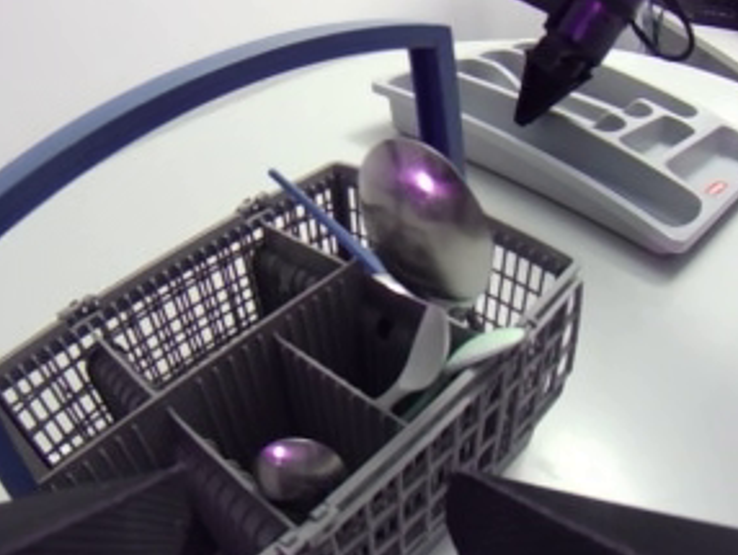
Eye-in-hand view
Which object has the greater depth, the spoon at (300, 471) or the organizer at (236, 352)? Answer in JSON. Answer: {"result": "organizer"}
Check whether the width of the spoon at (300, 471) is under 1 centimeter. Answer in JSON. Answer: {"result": false}
